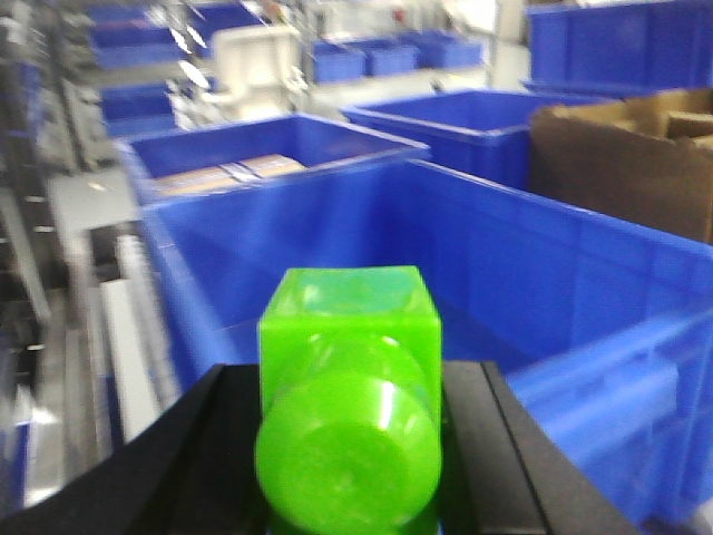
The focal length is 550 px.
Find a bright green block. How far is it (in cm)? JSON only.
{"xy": [348, 454], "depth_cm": 7.8}
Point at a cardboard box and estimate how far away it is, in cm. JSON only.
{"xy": [632, 161], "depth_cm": 61.8}
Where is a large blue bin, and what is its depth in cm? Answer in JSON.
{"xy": [587, 303], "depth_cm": 45.1}
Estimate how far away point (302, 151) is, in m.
1.04
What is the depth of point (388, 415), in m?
0.08
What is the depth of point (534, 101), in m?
1.08
